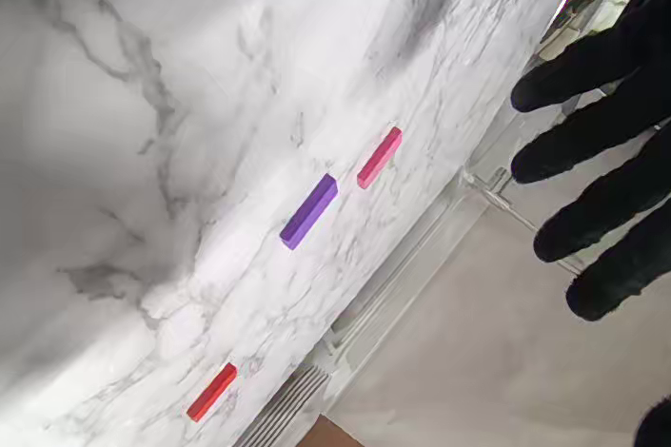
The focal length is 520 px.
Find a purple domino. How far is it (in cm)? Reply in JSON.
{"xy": [322, 195], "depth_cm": 28.2}
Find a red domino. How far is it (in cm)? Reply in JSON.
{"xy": [224, 378], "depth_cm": 35.6}
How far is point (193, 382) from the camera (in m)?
0.313
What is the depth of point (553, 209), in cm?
100.0
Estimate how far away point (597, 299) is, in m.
0.239
